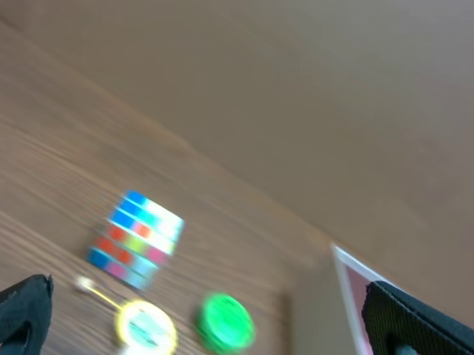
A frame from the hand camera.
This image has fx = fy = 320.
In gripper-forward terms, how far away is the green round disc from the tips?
136 millimetres.

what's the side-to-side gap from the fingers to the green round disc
14 millimetres to the right.

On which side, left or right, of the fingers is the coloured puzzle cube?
Left.

